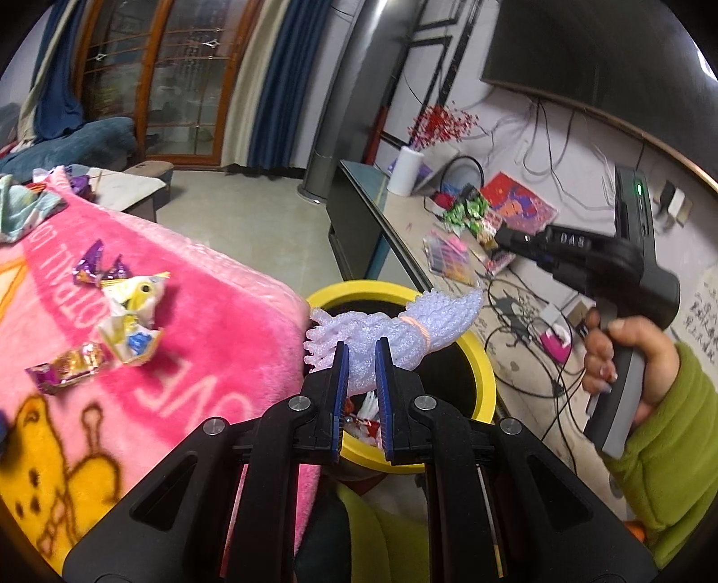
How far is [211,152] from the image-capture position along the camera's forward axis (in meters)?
1.892

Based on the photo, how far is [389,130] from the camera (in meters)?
1.676

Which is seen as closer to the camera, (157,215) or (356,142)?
(157,215)

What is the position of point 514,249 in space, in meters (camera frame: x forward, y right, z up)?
(0.230, 0.147, 0.035)

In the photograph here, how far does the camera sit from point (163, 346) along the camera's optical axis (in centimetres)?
17.9

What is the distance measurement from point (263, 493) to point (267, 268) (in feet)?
3.961

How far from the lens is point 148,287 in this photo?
0.611 feet

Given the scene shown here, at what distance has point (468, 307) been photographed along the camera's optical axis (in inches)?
7.40

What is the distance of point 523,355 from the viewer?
1.666ft

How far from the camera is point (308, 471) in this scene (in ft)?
0.634

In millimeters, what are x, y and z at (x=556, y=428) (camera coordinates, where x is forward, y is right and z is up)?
(366, 371, -268)

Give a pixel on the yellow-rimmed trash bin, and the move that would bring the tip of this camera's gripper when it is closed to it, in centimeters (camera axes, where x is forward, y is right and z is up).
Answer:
(480,358), offset (21.9, 17.0, -6.7)

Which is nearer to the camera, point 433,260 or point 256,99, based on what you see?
point 433,260

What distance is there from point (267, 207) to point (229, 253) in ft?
1.808

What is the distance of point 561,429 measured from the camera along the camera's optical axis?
36.5cm

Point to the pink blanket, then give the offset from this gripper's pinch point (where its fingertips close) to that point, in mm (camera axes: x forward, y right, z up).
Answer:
(202, 350), offset (61, -125, -17)

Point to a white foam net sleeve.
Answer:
(404, 329)

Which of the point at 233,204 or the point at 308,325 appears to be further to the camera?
the point at 233,204

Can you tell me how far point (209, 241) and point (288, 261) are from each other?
422mm

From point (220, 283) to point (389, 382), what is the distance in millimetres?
225
